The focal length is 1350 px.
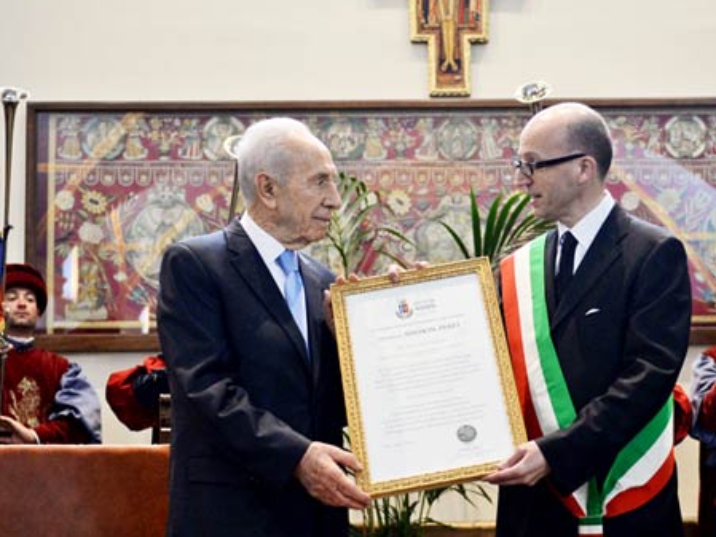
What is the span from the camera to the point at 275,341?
2629mm

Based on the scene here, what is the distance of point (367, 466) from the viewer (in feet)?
8.57

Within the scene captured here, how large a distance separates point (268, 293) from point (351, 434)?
1.06 feet

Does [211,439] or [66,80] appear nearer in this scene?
[211,439]

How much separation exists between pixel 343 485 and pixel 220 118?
3.31 meters

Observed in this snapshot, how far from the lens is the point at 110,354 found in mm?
5474

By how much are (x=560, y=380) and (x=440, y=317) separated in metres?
0.28

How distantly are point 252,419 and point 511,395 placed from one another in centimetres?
54

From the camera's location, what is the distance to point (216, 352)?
8.53 feet

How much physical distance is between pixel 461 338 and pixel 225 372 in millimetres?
498

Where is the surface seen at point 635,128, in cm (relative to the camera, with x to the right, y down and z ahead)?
(115, -58, 558)

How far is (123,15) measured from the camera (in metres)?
5.69

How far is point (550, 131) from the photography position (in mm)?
2835

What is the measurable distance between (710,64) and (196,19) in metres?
2.15

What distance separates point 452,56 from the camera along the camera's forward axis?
5.60 metres

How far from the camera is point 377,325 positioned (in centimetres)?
275

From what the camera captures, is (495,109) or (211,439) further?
(495,109)

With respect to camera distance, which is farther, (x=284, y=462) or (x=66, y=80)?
(x=66, y=80)

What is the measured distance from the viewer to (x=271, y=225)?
2.76 meters

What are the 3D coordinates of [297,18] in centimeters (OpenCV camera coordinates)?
(-25, -104, 568)

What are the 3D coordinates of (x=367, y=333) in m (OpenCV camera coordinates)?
(0.02, 0.13, 2.74)
